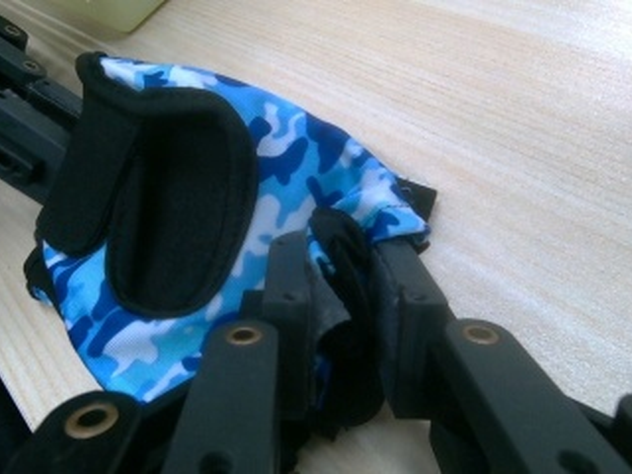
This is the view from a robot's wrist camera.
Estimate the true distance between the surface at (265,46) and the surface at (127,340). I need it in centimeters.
~13.2 cm
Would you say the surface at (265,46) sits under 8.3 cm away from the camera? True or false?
False
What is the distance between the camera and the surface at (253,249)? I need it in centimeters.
~8.8 cm
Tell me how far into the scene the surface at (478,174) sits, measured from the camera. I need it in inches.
~4.9 in
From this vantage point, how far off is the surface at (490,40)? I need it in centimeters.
~14.5 cm
